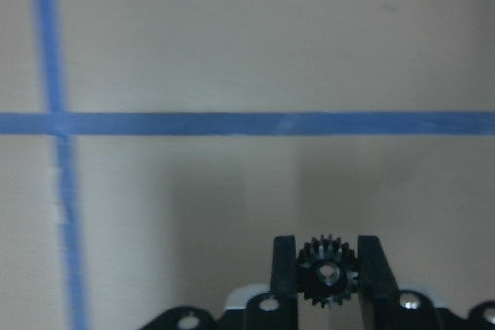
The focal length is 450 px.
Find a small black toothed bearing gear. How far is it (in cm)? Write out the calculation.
Location: (325, 261)
Opposite edges: (324, 237), (329, 304)
Size in pixels = sqrt((329 - 324)**2 + (304 - 237)**2) = 67 px
Real size ~ 2.0 cm
Depth = focal length * real size / size in pixels = 450 * 2.0 / 67 = 13.4 cm
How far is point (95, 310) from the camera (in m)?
0.214
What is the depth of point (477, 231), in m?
0.199
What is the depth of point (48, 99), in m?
0.205
